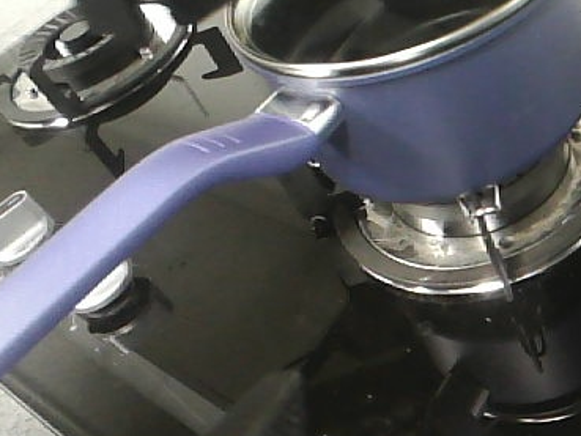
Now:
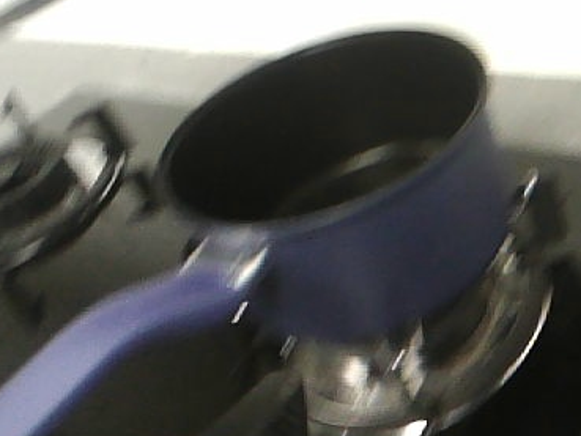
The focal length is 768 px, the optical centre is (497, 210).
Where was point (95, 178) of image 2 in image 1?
[168, 38]
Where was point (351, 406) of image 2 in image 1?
[424, 266]
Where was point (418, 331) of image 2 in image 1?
[494, 194]
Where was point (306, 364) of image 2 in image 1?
[382, 218]
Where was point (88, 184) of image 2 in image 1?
[162, 43]
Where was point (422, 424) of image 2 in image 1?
[499, 283]
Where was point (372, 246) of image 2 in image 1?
[450, 100]
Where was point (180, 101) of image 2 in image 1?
out of view
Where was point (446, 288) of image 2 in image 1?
[524, 150]
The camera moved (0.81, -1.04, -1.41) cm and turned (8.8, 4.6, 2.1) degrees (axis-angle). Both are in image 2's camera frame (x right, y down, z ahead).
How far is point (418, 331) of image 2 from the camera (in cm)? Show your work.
Same point in image 1: (494, 194)
Lens distortion: small
Corrected for the turn = (494, 194) rotated by (-8.8, -4.6, -2.1) degrees = (433, 314)
Disparity in y = 314 - 331 = -17 px
Pixels from centre = 314 - 210 = 104 px
Depth = (focal length · move down - pixels from centre · move ahead) / disparity = (768 · (-1.04) - 104 · (-1.41)) / (-17) = (-798.72 - (-146.64)) / (-17) = -652.08 / (-17) = 38.4 cm
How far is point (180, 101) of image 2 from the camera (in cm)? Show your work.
Same point in image 1: out of view, so can't triangulate
Estimated depth ≈ 76.2 cm
